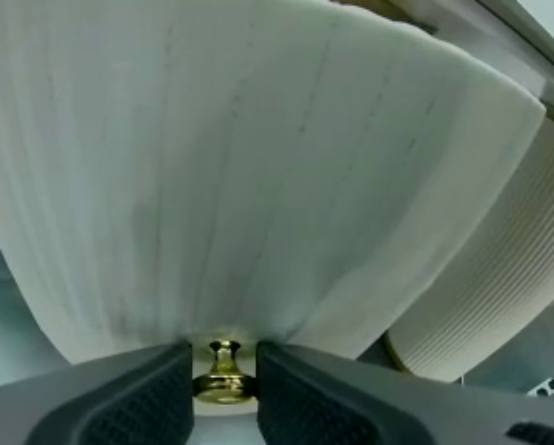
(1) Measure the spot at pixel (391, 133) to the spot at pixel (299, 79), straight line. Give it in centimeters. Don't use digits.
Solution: three centimetres
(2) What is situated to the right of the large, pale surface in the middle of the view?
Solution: A curved, off-white object with a ribbed surface is to the right of it.
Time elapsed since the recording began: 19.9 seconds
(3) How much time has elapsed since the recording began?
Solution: The elapsed time is 19.9 seconds.
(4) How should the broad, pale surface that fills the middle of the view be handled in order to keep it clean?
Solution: It should be touched gently and only with clean hands or grippers.
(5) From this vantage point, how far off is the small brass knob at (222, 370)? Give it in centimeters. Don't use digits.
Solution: ten centimetres
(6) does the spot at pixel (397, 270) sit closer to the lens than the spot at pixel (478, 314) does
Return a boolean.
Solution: true
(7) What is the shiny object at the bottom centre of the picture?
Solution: A brass-coloured knob
